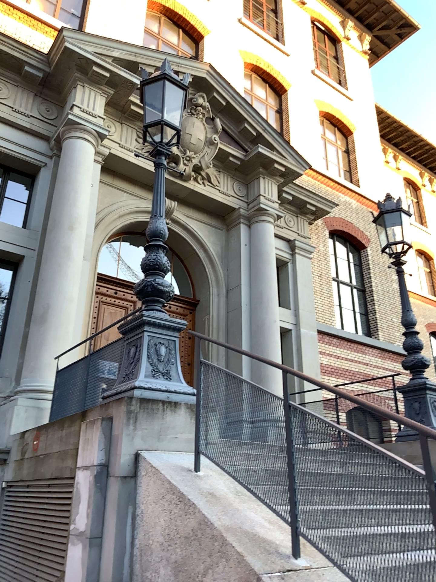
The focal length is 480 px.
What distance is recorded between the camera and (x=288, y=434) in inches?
107

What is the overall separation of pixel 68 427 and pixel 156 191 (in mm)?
2383

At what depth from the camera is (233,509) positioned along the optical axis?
2867mm

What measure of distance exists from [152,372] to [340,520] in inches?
84.8

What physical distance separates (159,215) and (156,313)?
3.52 ft

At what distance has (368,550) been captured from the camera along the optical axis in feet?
6.80

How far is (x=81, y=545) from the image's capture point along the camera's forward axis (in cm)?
333

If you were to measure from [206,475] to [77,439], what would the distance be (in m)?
1.15

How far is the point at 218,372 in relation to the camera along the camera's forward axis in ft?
11.5

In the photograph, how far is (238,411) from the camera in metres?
3.20

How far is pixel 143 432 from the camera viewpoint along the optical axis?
3607 mm

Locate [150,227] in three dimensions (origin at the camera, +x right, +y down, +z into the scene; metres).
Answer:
(-0.67, -0.57, 4.78)

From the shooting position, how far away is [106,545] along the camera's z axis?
3293 mm

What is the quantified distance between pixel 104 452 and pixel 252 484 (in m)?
1.20

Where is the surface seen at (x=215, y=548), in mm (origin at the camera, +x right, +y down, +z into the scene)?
(-7, 1399, 2568)

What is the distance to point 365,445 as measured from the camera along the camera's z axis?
2.18 m

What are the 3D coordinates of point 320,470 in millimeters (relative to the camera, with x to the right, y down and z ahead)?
(521, 937, 2436)
